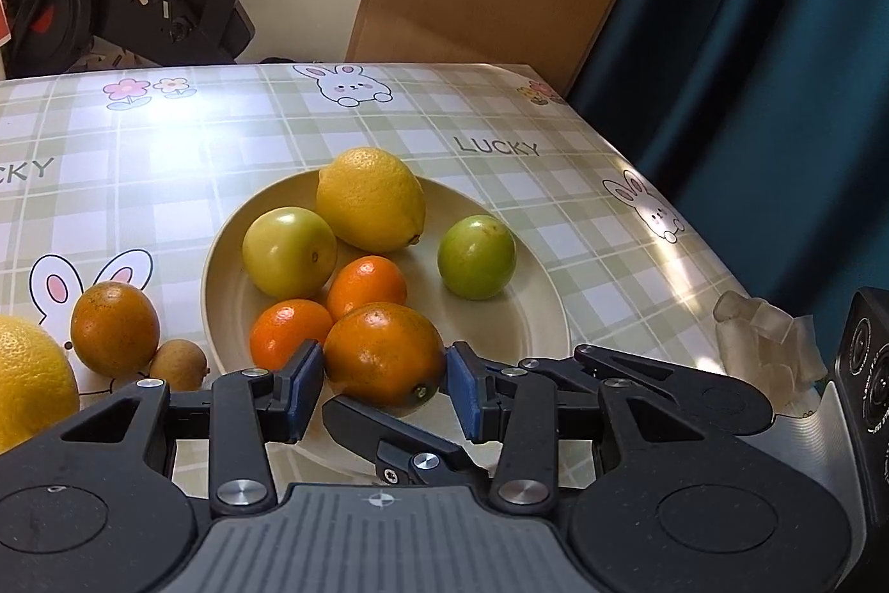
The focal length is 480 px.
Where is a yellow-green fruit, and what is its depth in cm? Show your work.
Pixel: (290, 251)
Edges: (242, 257), (339, 249)
Apparent size = √((339 − 242)² + (257 − 249)²) = 97 px
Real size ≈ 4.8 cm
Depth = focal length × real size ÷ apparent size = 480 × 4.8 ÷ 97 = 23.8 cm
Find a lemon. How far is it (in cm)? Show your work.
Pixel: (370, 200)
Edges: (337, 156), (406, 248)
Apparent size = √((406 − 337)² + (248 − 156)²) = 115 px
Real size ≈ 6.2 cm
Depth = focal length × real size ÷ apparent size = 480 × 6.2 ÷ 115 = 25.9 cm
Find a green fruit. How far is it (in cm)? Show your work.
Pixel: (477, 258)
Edges: (475, 214), (478, 300)
Apparent size = √((478 − 475)² + (300 − 214)²) = 86 px
Real size ≈ 4.8 cm
Depth = focal length × real size ÷ apparent size = 480 × 4.8 ÷ 86 = 26.8 cm
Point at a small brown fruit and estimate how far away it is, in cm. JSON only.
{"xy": [178, 366], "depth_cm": 18.4}
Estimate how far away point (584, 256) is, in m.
0.338
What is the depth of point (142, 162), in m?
0.290
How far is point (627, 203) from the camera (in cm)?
41.2
